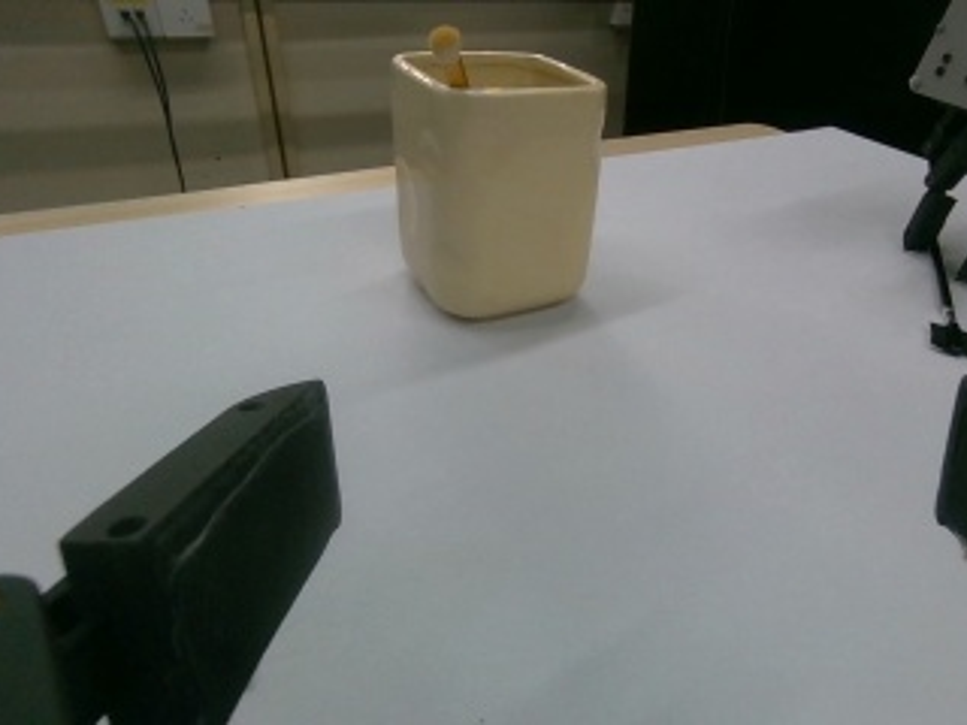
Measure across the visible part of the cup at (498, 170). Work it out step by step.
Physical span ≈ 13.5 cm
Opposite edges: (498, 52), (498, 315)
Span in pixels = 315 − 52 = 263 px
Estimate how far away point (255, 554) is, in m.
0.074
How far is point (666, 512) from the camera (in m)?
0.232
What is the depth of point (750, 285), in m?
0.385
